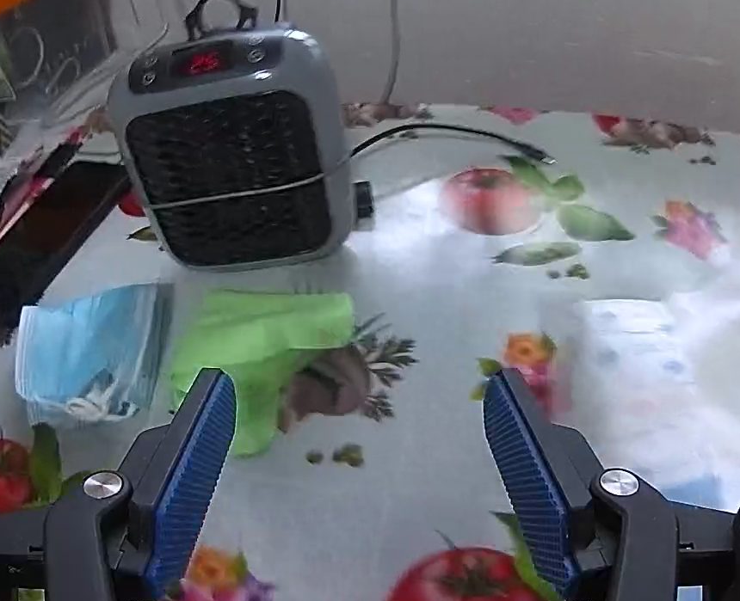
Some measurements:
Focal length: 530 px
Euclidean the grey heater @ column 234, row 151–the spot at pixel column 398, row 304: 11.7 cm
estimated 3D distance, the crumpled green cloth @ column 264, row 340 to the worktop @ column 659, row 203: 27.3 cm
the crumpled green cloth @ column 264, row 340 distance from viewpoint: 24.4 cm
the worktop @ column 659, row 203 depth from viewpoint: 32.1 cm
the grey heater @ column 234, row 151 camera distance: 23.8 cm
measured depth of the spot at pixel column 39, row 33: 43.6 cm
